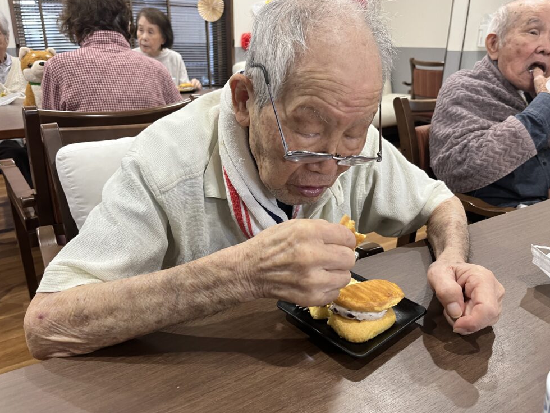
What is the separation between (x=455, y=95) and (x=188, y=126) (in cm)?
138

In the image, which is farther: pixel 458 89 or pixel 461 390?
pixel 458 89

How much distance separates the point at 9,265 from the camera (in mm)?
2737

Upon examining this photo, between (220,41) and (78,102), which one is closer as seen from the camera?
(78,102)

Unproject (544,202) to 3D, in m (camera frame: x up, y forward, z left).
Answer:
(0.01, 1.44, -0.90)

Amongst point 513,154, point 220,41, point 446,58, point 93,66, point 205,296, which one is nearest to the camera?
point 205,296

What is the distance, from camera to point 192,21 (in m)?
6.35

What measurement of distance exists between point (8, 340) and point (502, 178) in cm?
236

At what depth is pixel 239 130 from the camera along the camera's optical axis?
3.33 ft

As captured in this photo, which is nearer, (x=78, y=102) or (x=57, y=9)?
(x=78, y=102)

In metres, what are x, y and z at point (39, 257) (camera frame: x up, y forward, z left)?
(-0.34, 2.89, 1.57)

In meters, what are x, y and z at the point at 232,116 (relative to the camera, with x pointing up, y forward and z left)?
(0.21, 1.02, 0.10)

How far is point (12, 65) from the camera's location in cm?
401

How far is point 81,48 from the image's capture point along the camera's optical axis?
2261mm

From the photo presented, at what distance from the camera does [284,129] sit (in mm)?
879

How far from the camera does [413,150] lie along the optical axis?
2019mm

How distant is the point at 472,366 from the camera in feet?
2.34

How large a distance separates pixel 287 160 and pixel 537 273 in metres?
0.64

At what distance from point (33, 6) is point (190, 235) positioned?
221 inches

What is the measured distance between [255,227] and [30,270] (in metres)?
1.55

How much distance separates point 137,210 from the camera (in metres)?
0.91

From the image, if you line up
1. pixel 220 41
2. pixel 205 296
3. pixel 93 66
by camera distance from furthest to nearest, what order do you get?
pixel 220 41
pixel 93 66
pixel 205 296

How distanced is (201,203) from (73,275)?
319 mm
